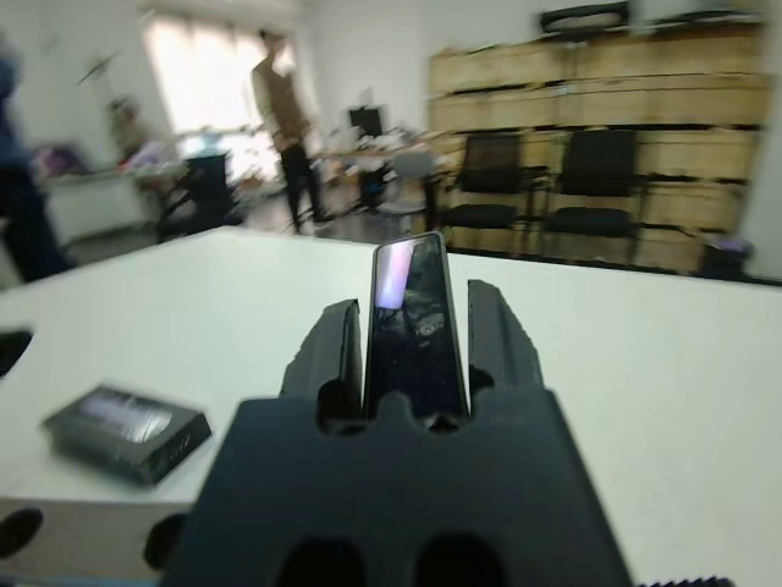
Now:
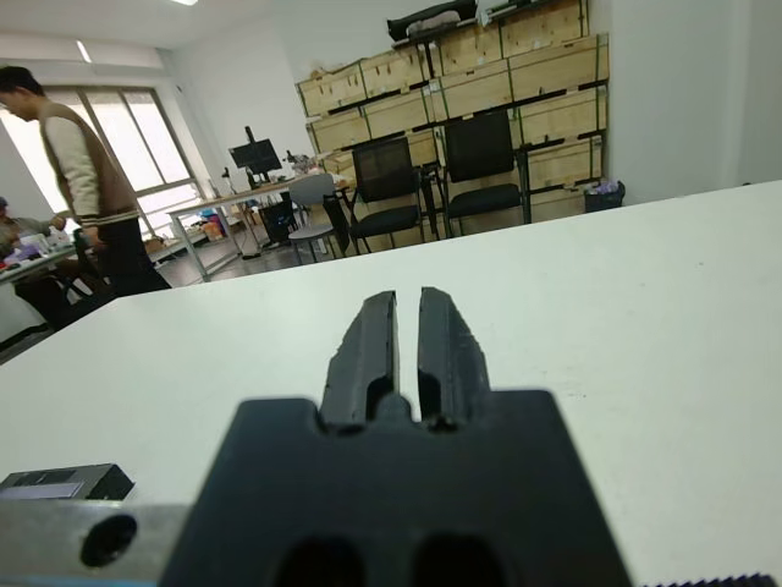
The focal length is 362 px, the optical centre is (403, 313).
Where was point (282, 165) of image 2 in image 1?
[392, 133]
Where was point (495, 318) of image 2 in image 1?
[616, 380]
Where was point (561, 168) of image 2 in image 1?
[685, 208]
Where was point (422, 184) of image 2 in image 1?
[528, 186]
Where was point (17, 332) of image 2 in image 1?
[126, 223]
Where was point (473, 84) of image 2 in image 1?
[612, 96]
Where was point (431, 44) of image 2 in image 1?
[582, 44]
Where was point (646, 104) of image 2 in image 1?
out of view
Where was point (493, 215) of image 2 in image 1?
[592, 239]
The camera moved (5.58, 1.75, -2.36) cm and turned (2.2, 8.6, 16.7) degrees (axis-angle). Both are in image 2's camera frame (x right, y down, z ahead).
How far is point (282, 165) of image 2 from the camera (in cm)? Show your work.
Match in image 1: (392, 133)
Lens distortion: small
Without the rotation = (392, 133) rotated by (-2.2, -8.6, -16.7) degrees = (288, 164)
Disparity in x = 288 - 282 = 6 px, too small to triangulate
Estimated depth: about 395.4 cm
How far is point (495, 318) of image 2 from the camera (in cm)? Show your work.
Match in image 1: (616, 380)
Lens distortion: small
Without the rotation = (616, 380) rotated by (-2.2, -8.6, -16.7) degrees = (561, 337)
Disparity in x = 561 - 495 = 66 px
Pixels from centre = 561 - 403 = 158 px
Depth = (focal length * move right - pixels from centre * move ahead) / disparity = (362 * 5.58 - 158 * (-2.36)) / 66 = (2019.96 - (-372.88)) / 66 = 2392.84 / 66 = 36.3 cm
